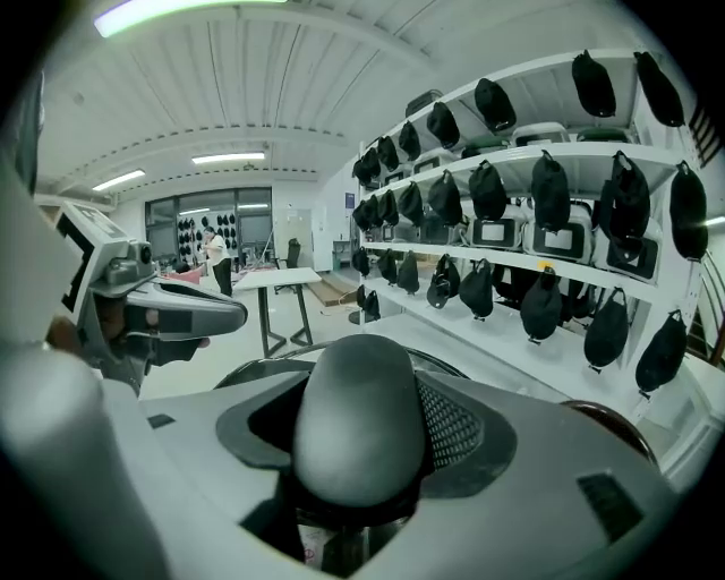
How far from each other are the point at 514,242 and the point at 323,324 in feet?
6.902

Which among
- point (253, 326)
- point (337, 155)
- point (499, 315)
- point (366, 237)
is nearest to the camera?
point (499, 315)

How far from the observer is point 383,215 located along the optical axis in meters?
1.115

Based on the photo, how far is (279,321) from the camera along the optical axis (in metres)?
2.213

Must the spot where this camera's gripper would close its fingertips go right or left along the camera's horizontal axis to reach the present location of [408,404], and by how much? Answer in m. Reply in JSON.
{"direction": "right", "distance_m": 0.033}

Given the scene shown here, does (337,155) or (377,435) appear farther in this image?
(337,155)

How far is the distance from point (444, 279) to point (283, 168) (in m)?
4.585

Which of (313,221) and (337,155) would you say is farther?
(313,221)

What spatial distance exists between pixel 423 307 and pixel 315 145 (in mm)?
3399

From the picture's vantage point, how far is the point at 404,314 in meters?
2.021

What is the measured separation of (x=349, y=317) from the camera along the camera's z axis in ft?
7.772

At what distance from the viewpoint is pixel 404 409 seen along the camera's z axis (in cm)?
7.7

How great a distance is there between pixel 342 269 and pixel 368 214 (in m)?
3.590

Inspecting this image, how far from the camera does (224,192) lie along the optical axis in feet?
10.945

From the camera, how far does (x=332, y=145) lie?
2.485 metres

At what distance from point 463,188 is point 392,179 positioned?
593mm

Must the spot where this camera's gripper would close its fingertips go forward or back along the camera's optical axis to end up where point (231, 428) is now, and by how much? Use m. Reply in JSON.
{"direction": "back", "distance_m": 0.064}

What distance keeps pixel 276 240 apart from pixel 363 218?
3.189m

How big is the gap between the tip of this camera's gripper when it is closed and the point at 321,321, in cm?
227.1

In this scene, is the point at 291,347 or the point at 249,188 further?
the point at 249,188

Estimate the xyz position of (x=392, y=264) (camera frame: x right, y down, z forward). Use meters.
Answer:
(0.222, -0.170, 1.170)

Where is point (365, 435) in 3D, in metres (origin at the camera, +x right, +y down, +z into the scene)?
(0.002, 0.067, 0.065)

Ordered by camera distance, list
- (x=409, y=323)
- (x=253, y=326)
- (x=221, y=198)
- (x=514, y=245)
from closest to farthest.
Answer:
(x=514, y=245)
(x=409, y=323)
(x=253, y=326)
(x=221, y=198)

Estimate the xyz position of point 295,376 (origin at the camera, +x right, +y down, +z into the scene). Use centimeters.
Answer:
(-4.0, 5.3, 9.4)

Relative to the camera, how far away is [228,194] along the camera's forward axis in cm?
339.0

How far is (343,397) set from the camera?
0.269 ft

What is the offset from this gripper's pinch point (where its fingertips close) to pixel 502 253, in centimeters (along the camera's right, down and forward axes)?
(57.5, -19.7, 45.7)
